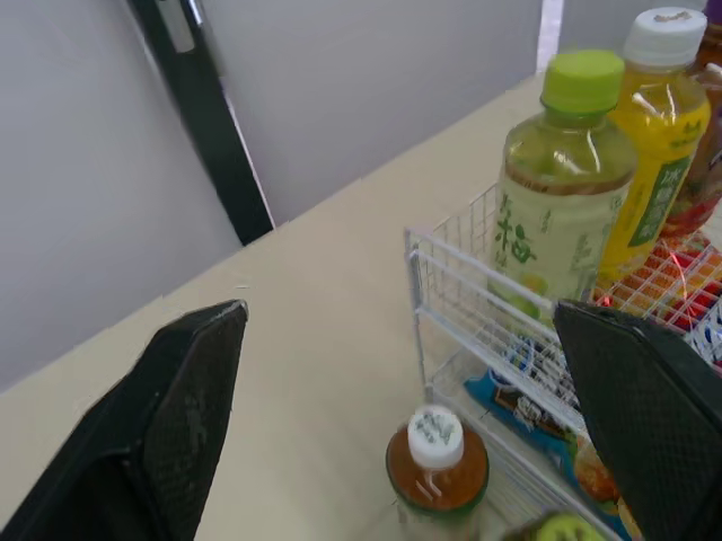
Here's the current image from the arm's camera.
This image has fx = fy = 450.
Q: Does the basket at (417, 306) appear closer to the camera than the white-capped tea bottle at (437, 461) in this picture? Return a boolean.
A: false
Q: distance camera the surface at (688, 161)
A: about 0.230 m
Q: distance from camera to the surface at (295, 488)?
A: about 0.369 m
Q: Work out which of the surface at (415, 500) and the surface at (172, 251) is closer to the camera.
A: the surface at (415, 500)
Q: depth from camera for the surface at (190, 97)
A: about 0.592 m
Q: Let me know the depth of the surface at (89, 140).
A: about 0.552 m
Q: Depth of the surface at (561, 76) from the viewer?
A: about 0.181 m
